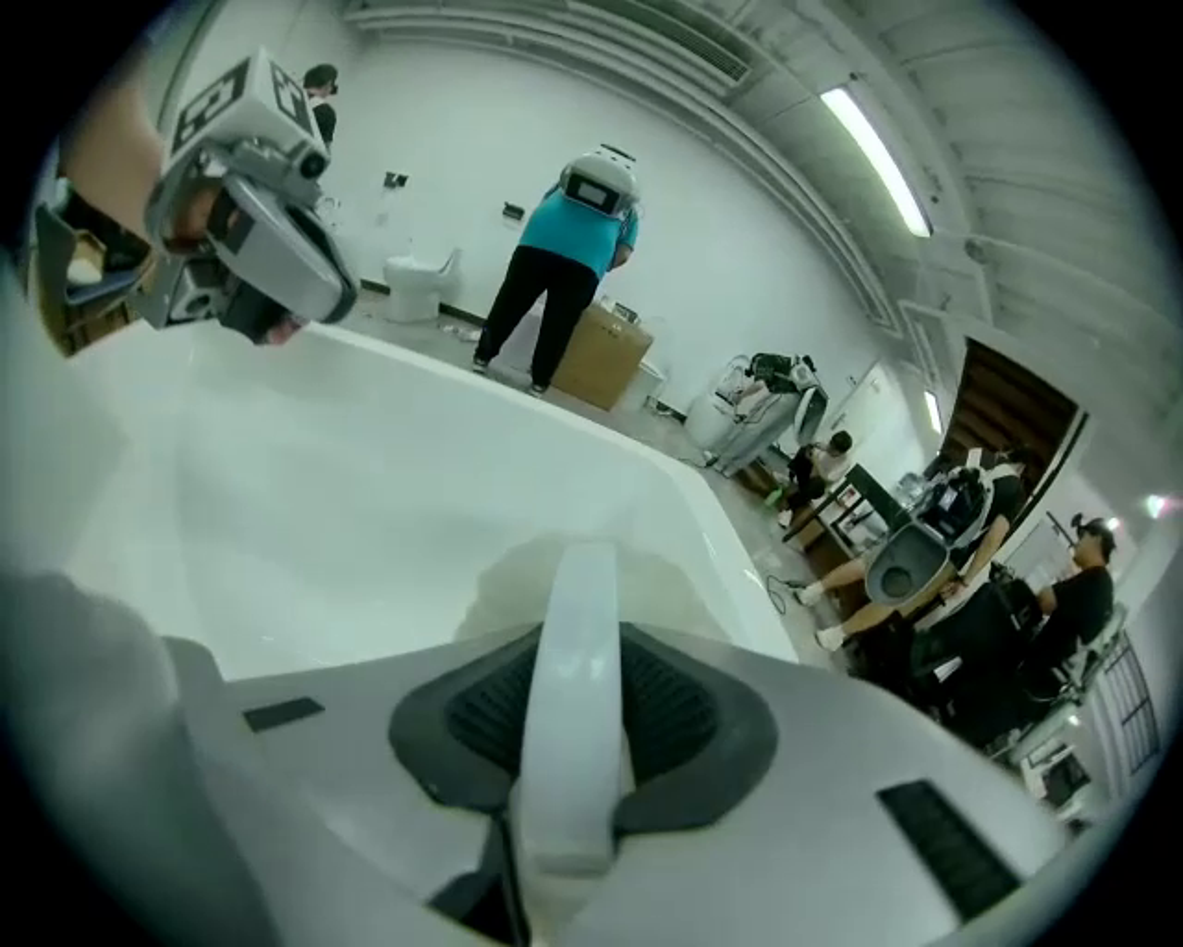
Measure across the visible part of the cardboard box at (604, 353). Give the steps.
Physical size ≈ 61.9 cm
Edges: (582, 399), (622, 318)
Size in the image = sqrt((622 - 582)^2 + (399 - 318)^2) = 90 px
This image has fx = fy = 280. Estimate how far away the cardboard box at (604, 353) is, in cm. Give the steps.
Distance from the camera = focal length * physical size / size in the image = 280 * 61.9 / 90 = 192.6 cm
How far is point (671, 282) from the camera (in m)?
2.05
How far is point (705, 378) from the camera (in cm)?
259.7
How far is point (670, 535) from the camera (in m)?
0.28
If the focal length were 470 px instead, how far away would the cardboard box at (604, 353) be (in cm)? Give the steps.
Distance from the camera = focal length * physical size / size in the image = 470 * 61.9 / 90 = 323.3 cm
